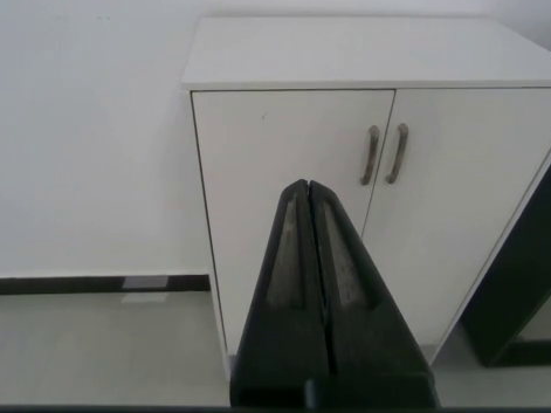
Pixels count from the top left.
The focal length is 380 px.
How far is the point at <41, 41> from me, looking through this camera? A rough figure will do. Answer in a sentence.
Seen from the camera, the point at <41, 41> lies at a depth of 70 cm.

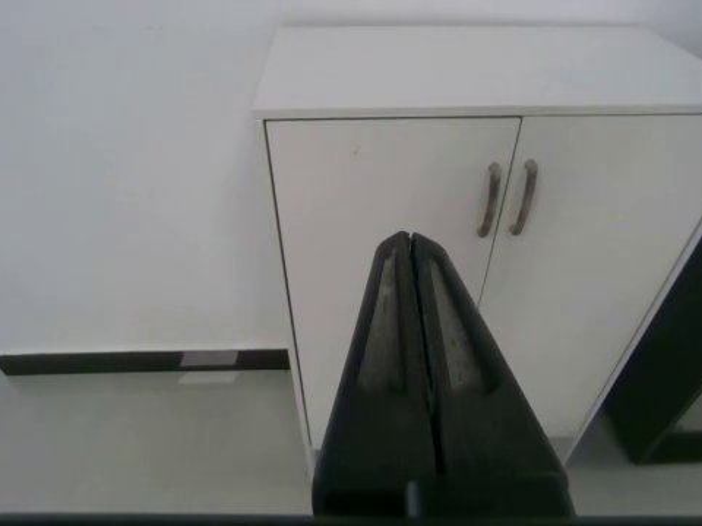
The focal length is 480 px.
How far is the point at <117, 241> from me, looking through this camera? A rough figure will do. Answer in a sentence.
Seen from the camera, the point at <117, 241> lies at a depth of 94 cm.

